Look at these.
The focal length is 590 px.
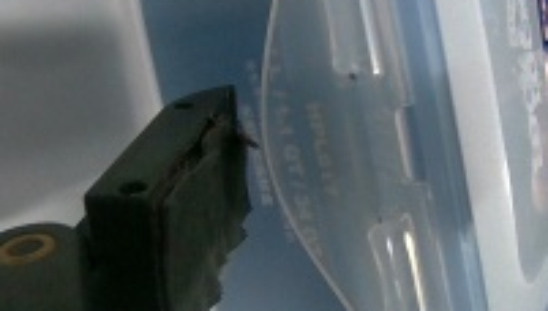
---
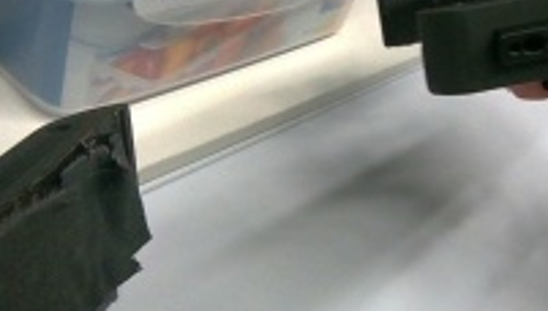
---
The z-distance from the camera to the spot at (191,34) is 24.0cm.
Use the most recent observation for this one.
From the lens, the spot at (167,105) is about 25.8cm away.
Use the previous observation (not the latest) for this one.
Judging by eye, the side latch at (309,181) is 9.8cm from the camera.
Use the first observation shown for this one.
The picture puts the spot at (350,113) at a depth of 8.9cm.
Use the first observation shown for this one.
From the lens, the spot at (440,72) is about 8.4cm away.
